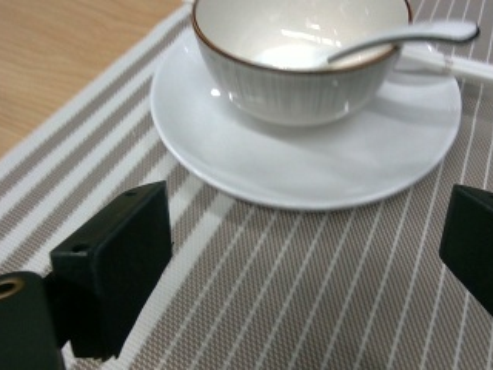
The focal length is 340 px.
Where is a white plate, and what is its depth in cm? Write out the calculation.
Location: (339, 165)
Edges: (151, 104), (442, 156)
Apparent size = sqrt((442 - 151)**2 + (156 - 104)**2) = 296 px
Physical size ~ 17.6 cm
Depth = focal length * physical size / apparent size = 340 * 17.6 / 296 = 20.2 cm
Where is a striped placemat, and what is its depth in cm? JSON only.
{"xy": [296, 289], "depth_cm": 16.3}
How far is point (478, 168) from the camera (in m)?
0.201
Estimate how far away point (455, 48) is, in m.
0.267
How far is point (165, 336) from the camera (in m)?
0.152
